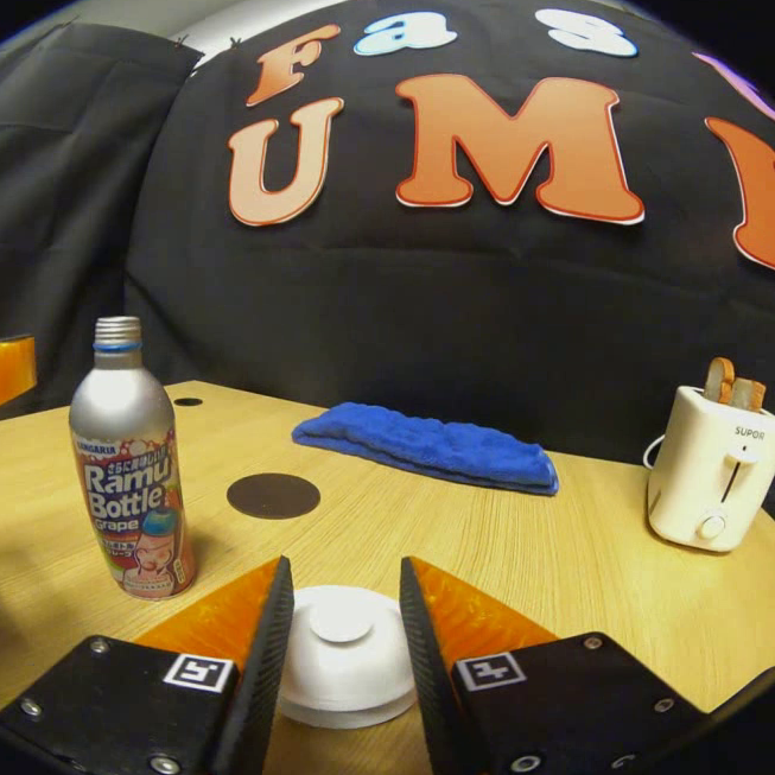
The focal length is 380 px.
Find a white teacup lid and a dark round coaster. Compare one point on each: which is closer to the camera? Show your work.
White teacup lid: at (343, 656), depth ≈ 10.1 cm
Dark round coaster: at (272, 495), depth ≈ 37.6 cm
Compare the depths: 10.1 < 37.6
Answer: white teacup lid
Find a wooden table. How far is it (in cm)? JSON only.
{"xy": [588, 557], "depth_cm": 25.7}
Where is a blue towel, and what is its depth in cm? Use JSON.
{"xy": [426, 449], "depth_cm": 46.4}
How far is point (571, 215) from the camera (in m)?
0.372
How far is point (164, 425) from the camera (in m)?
0.189
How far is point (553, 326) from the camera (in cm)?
44.3
